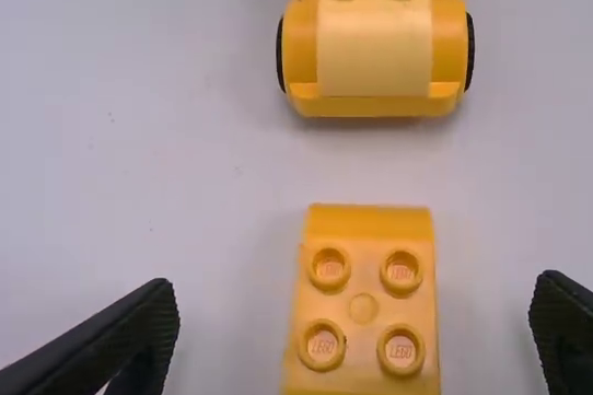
You point straight at the block at pixel column 362, row 326 after moving 0.2 cm to the right and 0.2 cm down.
Looking through the camera, the block at pixel column 362, row 326 is about 9.0 cm away.
